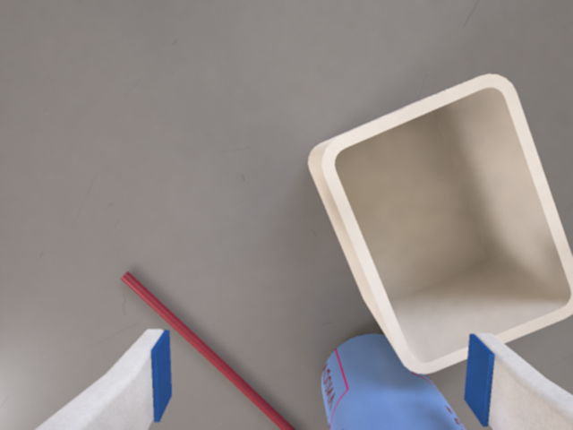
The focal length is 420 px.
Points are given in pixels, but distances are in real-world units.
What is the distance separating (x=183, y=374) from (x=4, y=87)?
16.9 centimetres

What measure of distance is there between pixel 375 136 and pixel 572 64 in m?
0.104

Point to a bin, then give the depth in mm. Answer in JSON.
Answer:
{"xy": [448, 222], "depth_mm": 215}

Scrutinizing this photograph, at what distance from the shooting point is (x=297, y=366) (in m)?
0.227

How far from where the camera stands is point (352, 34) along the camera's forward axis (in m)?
0.205

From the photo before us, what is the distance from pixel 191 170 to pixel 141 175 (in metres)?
0.025

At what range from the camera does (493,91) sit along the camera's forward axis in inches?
5.82

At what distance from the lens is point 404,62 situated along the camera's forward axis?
0.207 meters

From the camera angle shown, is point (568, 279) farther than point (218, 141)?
No

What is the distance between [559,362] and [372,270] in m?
0.153

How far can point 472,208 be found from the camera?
21.1 centimetres

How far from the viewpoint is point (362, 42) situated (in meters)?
0.205

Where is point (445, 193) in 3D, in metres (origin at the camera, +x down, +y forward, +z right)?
(-0.011, 0.213, 0.080)

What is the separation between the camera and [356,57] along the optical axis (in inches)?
8.12

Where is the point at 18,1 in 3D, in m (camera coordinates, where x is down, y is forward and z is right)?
(-0.101, 0.200, -0.126)

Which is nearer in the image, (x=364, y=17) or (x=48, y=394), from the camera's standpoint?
(x=364, y=17)

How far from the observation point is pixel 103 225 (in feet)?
0.704
